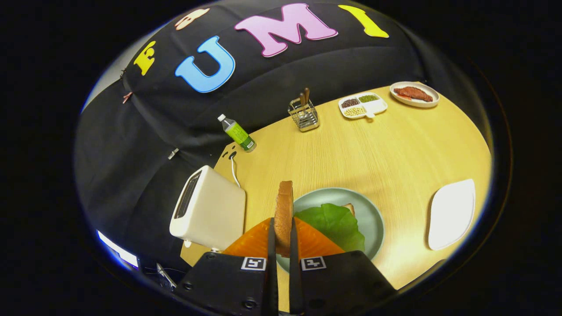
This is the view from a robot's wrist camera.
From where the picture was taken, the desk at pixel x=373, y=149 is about 28.8 centimetres away.
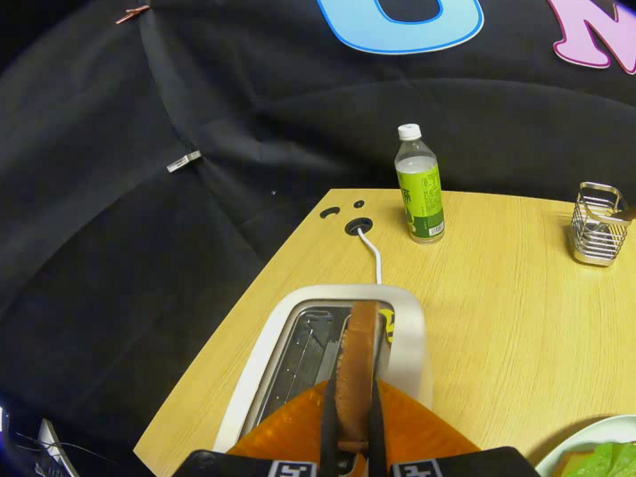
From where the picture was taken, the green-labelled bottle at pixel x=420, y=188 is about 40.1 centimetres away.
